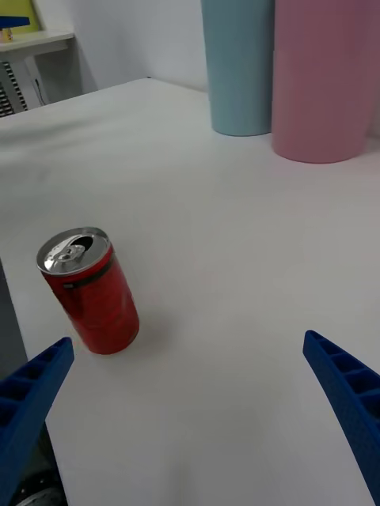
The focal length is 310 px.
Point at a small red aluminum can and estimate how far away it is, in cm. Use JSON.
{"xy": [89, 292], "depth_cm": 21.5}
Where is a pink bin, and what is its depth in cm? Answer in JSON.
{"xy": [326, 77], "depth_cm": 40.2}
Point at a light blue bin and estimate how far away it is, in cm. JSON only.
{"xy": [239, 64], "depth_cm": 51.2}
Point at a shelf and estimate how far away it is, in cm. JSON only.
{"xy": [32, 39], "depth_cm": 150.6}
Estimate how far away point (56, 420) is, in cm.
22.9
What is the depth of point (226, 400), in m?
0.226
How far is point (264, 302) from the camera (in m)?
0.290
